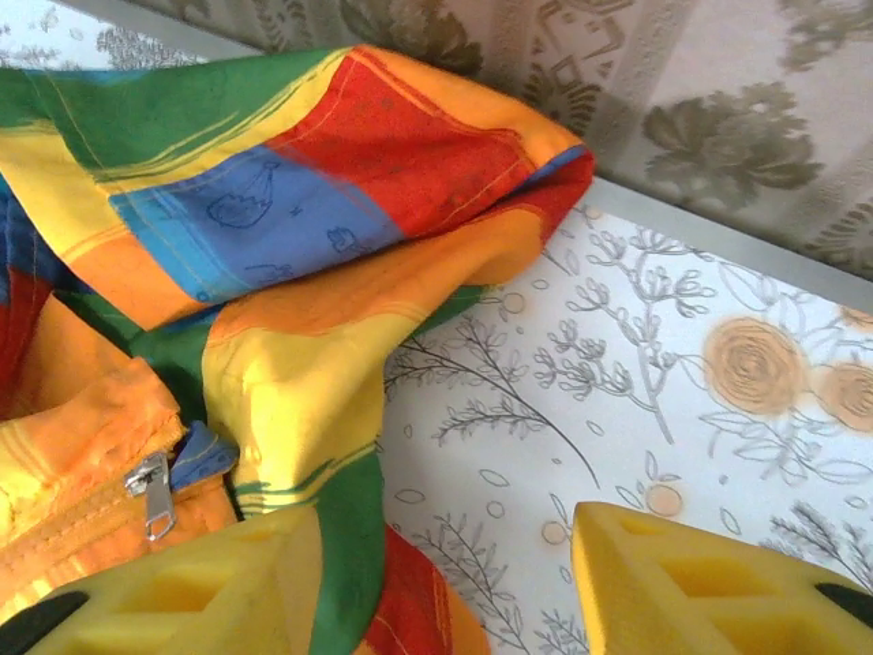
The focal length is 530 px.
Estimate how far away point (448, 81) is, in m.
0.215
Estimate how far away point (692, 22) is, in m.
0.172
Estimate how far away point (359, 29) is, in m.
0.237
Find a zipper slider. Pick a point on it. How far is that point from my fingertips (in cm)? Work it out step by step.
Where the fingertips would meet: at (447, 530), depth ≈ 9.3 cm
Zipper slider: at (150, 478), depth ≈ 14.8 cm
Forward = object depth − fingertip depth = 14.8 − 9.3 = 5.5 cm
Right of the fingertips ≈ -8.2 cm
Down from the fingertips ≈ 0.7 cm
Straight-line distance = √(forward² + right² + down²) = √(5.5² + (-8.2)² + 0.7²) = 9.9 cm
